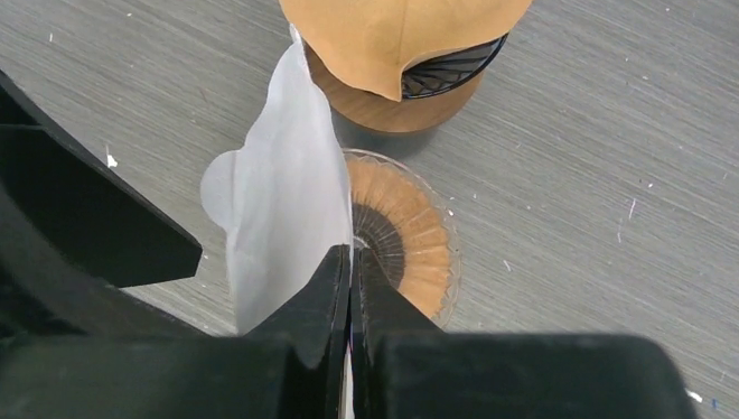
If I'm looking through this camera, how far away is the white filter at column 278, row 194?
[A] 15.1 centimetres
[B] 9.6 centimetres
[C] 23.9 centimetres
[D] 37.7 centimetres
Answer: A
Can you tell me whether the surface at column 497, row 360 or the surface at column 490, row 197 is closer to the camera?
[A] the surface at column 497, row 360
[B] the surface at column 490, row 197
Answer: A
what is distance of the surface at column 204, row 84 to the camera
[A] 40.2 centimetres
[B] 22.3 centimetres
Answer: A
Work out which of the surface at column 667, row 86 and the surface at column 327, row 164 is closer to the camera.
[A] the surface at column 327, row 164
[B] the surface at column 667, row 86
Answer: A
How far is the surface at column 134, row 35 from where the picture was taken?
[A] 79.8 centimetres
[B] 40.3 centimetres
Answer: B
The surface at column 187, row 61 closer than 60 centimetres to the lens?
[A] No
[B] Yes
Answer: B
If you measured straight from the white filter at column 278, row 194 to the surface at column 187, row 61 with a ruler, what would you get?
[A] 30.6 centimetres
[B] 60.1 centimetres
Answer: A
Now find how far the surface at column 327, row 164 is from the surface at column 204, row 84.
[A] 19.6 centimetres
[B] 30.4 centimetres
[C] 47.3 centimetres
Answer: B
